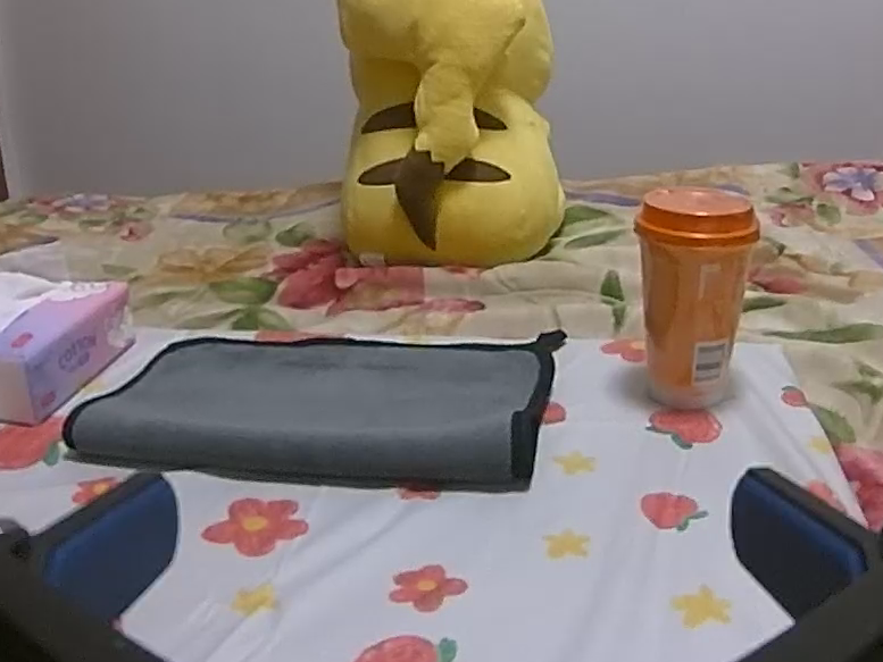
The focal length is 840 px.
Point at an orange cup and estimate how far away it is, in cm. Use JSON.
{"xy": [697, 234], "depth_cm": 50.6}
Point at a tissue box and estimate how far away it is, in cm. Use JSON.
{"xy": [22, 373], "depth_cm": 53.0}
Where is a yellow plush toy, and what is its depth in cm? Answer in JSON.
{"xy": [444, 28], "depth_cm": 79.6}
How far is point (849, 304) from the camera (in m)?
0.732
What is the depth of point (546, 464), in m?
0.491
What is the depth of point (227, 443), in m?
0.489
